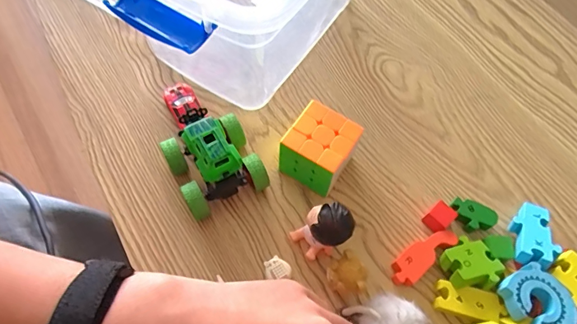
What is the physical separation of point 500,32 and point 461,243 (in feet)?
0.98

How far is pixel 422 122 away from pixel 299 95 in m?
0.14

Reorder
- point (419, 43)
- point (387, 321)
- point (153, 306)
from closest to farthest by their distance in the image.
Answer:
point (153, 306) < point (387, 321) < point (419, 43)

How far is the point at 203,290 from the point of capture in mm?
236

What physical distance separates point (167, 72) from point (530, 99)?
412mm

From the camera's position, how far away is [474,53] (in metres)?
0.49

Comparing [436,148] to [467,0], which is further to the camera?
[467,0]

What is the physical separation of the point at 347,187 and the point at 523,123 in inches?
8.59

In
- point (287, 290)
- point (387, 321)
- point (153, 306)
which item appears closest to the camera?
point (153, 306)

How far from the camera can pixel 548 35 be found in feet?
1.67

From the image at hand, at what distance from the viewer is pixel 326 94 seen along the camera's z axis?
0.45 metres

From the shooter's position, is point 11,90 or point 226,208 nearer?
point 226,208

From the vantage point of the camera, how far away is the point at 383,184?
40.7 cm

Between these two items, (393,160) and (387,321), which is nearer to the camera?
(387,321)

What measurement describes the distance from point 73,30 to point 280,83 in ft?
0.82

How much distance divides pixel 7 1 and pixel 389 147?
1.09 metres

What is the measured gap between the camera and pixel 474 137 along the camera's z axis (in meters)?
0.44

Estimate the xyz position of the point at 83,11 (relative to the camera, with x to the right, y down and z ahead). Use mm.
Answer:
(-241, -177, 478)

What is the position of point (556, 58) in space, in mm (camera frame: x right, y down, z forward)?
(325, -126, 494)

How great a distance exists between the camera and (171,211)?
38.0cm

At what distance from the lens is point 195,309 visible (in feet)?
0.73

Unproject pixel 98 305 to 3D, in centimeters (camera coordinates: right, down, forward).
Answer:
(-9.7, 7.4, 20.8)

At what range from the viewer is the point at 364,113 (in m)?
0.44
